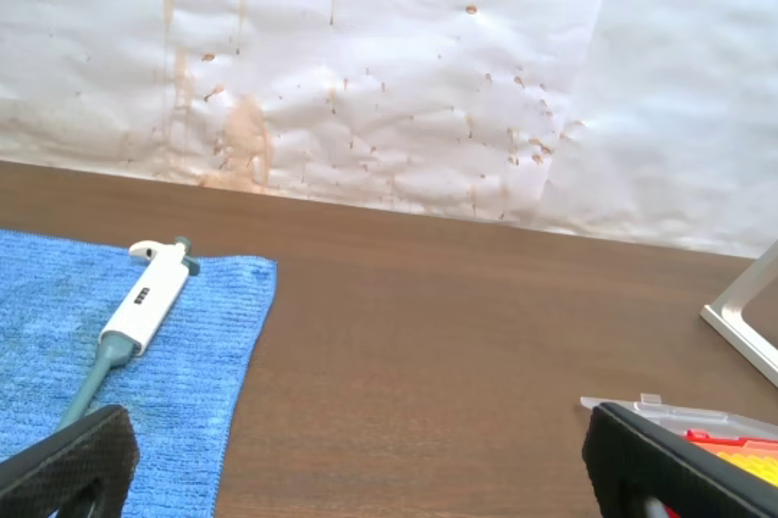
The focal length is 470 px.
Input: After going 90mm forward, am I still short of the blue cloth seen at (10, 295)?
Output: Yes.
Input: left/right distance from the fingertips to the blue cloth
Roughly is fine. Tell me briefly.
Output: From here, 281mm left.
